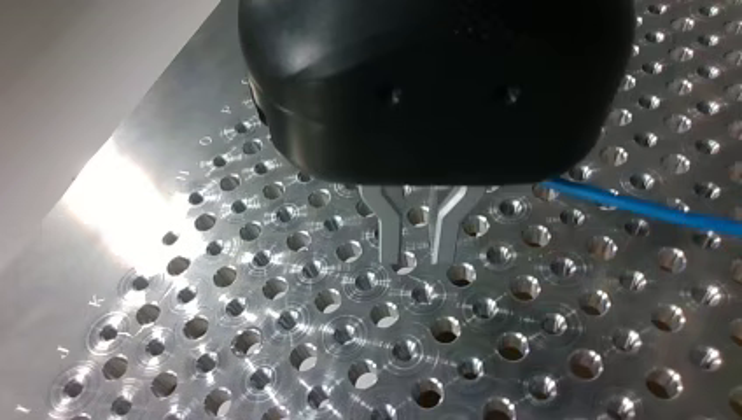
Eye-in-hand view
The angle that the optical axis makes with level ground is 51°.
